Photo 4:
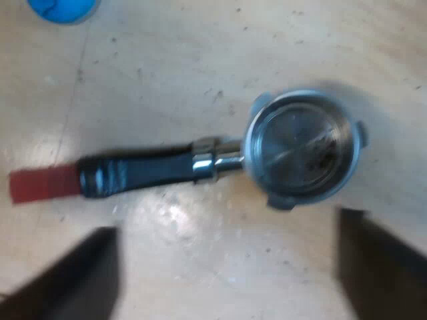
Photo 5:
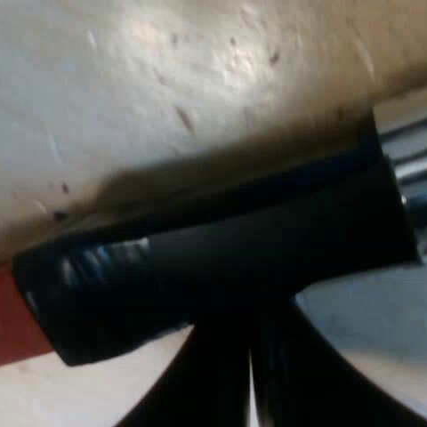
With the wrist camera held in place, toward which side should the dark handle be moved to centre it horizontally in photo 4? right
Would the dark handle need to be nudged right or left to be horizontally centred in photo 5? right
